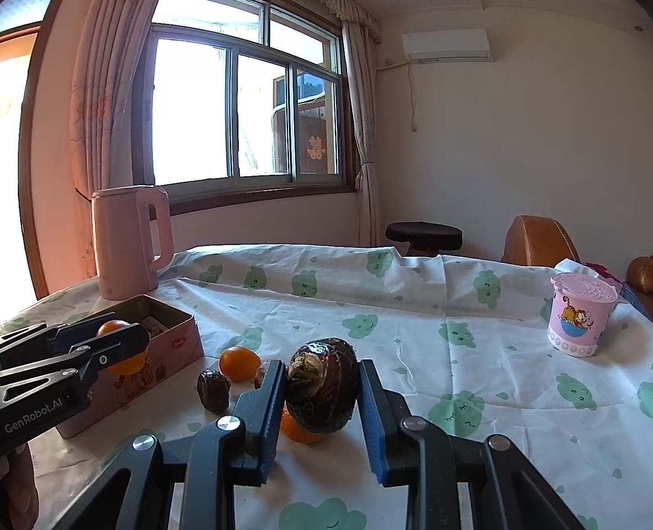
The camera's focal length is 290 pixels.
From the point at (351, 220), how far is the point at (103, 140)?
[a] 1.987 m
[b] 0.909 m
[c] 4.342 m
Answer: [a] 1.987 m
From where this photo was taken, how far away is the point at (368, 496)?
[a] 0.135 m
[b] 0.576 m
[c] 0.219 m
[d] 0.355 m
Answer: [a] 0.135 m
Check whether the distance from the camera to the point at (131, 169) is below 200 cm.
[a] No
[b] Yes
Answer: [b] Yes
